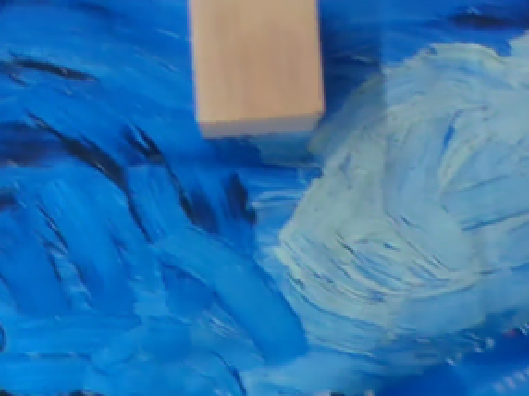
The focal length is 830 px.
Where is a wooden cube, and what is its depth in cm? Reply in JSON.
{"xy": [254, 21], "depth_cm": 38.9}
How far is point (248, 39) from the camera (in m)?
0.390
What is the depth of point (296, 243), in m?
0.450
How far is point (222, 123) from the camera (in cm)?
39.7
